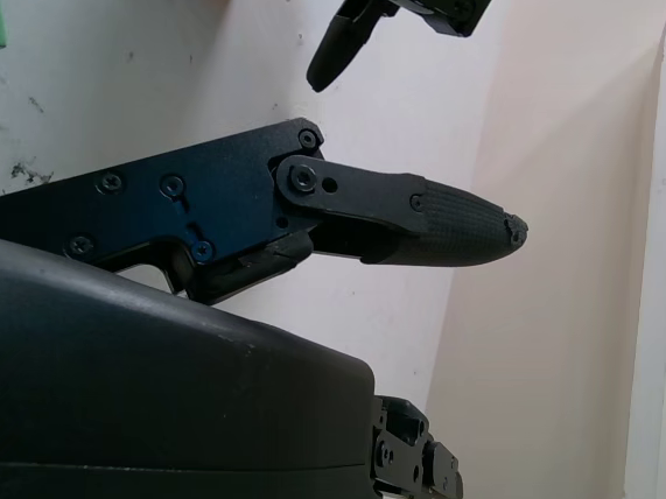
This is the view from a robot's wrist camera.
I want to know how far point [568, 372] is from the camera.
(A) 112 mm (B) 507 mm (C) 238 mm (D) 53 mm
B
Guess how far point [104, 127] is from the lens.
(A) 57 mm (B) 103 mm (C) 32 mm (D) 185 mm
D
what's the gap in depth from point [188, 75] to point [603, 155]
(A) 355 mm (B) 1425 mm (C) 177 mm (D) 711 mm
A
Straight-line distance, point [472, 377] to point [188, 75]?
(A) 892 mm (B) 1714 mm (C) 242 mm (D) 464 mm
D
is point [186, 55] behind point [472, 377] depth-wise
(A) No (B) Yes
A
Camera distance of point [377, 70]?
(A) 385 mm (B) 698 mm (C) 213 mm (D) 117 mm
A
